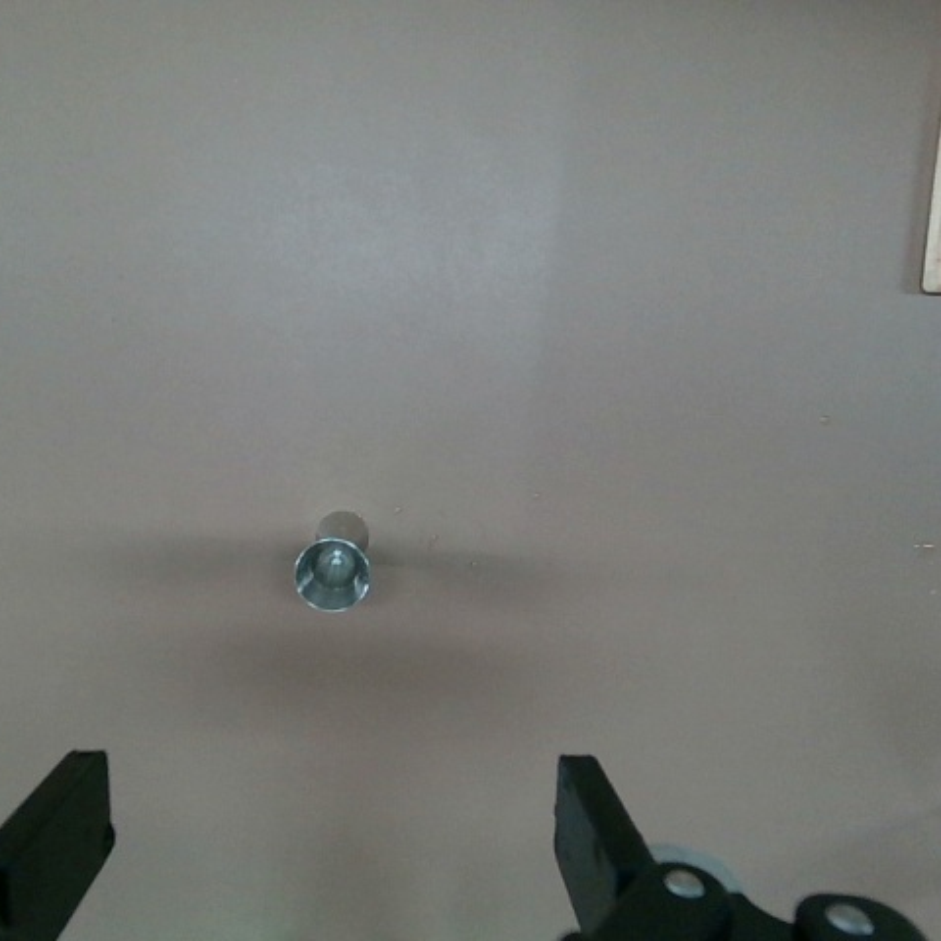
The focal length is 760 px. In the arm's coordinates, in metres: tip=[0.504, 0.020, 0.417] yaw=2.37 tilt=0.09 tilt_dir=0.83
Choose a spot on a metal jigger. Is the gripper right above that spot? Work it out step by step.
Metal jigger: at (334, 565)
Going straight down, the gripper lands at: (371, 463)
Gap right in the image ≈ -0.024 m
Gap up in the image ≈ -0.050 m
Image right, in the arm's axes = (cos(yaw), sin(yaw)) = (cos(2.37), sin(2.37)) = (-0.717, 0.697)
Image up, in the arm's axes = (-sin(yaw), cos(yaw)) = (-0.697, -0.717)
Move = gap right × image right + gap up × image up = -0.024 × (-0.717, 0.697) + (-0.050) × (-0.697, -0.717) = (0.052, 0.019) m
Goal = tip + move = (0.504, 0.020) + (0.052, 0.019) = (0.556, 0.039) m
Distance to move = √(0.052² + 0.019²) = 0.055 m
Lined up (within 0.02 m)? 0.055 ≥ 0.02, so no
